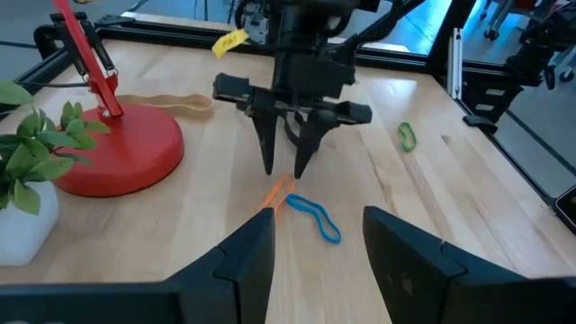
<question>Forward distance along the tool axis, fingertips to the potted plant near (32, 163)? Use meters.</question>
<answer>~0.083 meters</answer>
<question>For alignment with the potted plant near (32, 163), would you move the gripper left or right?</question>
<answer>left</answer>
